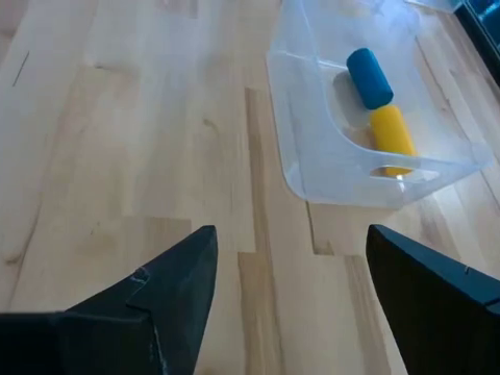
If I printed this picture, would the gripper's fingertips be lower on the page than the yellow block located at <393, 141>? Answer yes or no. Yes.
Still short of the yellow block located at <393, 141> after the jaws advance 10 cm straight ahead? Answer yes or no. yes
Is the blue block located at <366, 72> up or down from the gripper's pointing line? Move up.
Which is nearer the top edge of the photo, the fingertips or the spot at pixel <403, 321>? The fingertips are nearer the top of the photo than the spot at pixel <403, 321>.
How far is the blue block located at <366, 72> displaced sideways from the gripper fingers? 8.6 cm to the right, roughly.
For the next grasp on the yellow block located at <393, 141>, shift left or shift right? Right for the yellow block located at <393, 141>.
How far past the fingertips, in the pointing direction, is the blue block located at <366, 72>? About 26.2 cm along the axis.
